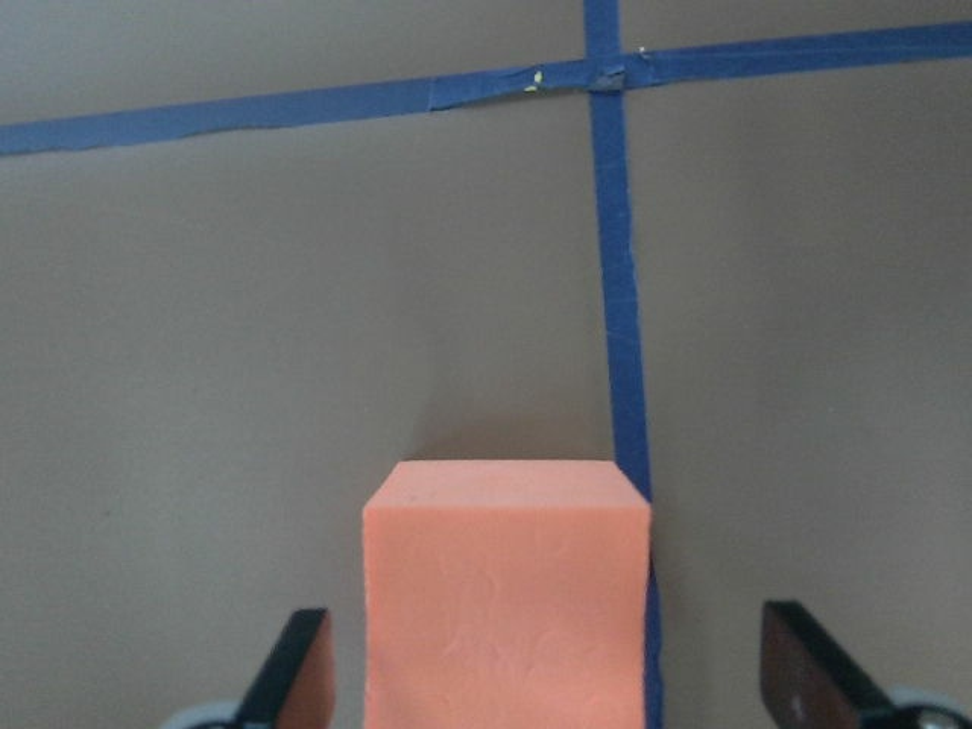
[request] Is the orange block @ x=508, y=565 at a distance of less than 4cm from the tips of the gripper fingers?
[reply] Yes
